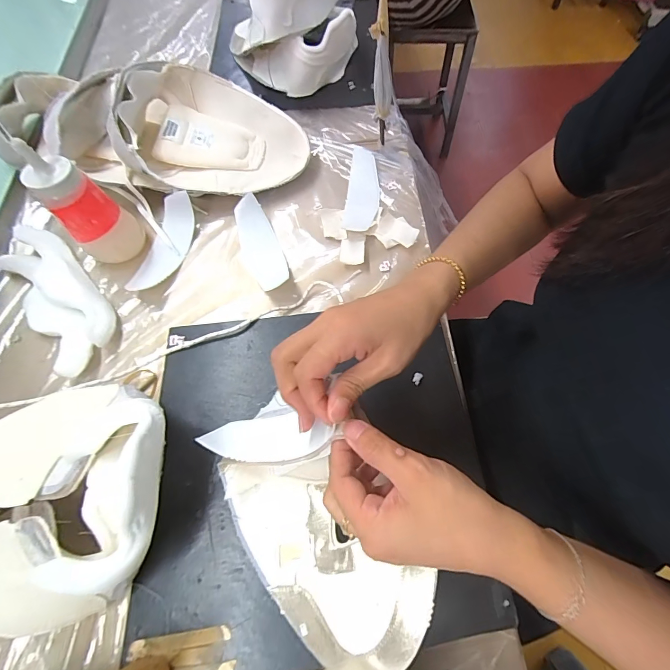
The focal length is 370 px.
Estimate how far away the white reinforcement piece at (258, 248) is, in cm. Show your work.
Edge pixels: (240, 198), (279, 287)
Actual size ≈ 12.3 cm
Size in pixels = √((279 - 240)² + (287 - 198)²) = 97 px
Depth = focal length × actual size / size in pixels = 370 × 12.3 / 97 = 46.9 cm
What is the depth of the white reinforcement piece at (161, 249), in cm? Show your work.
Edge pixels: (185, 191), (140, 291)
Actual size ≈ 13.6 cm
Size in pixels = √((185 - 140)² + (291 - 191)²) = 110 px
Depth = focal length × actual size / size in pixels = 370 × 13.6 / 110 = 45.7 cm
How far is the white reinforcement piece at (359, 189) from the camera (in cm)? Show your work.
Edge pixels: (369, 150), (356, 232)
Actual size ≈ 11.9 cm
Size in pixels = √((369 - 356)² + (232 - 150)²) = 83 px
Depth = focal length × actual size / size in pixels = 370 × 11.9 / 83 = 53.0 cm
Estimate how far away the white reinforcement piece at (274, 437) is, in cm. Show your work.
Edge pixels: (201, 445), (336, 427)
Actual size ≈ 11.1 cm
Size in pixels = √((336 - 201)² + (445 - 427)²) = 136 px
Depth = focal length × actual size / size in pixels = 370 × 11.1 / 136 = 30.2 cm
